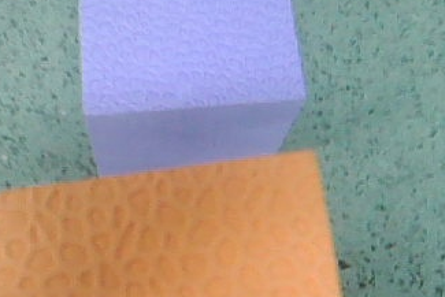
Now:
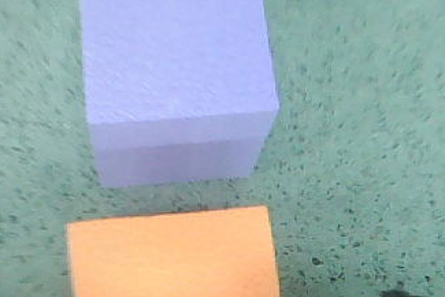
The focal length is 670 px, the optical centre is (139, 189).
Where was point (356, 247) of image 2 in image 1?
[389, 248]
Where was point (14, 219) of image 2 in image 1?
hidden
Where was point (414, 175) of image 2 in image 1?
out of view
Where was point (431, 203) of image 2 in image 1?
out of view
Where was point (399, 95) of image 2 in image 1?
[436, 77]
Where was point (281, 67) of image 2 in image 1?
[303, 47]
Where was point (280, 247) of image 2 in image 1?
hidden
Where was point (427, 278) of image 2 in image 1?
out of view
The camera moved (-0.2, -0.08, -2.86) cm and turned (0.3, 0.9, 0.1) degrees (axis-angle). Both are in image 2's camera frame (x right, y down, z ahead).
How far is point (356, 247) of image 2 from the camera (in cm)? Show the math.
Match in image 1: (389, 248)
Lens distortion: small
With the camera's turn undone = (389, 248) rotated by (-0.3, -0.9, -0.1) degrees = (377, 251)
Shift in x = 377 - 356 = 21 px
Pixels from centre = 377 - 139 = 238 px
Depth = (focal length * move right - pixels from centre * move ahead) / shift = (670 * (-0.2) - 238 * (-2.86)) / 21 = (-134 - (-680.68)) / 21 = 546.68 / 21 = 26.0 cm
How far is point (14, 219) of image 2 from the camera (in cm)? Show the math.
Match in image 1: hidden, so can't triangulate
Depth: about 26.1 cm
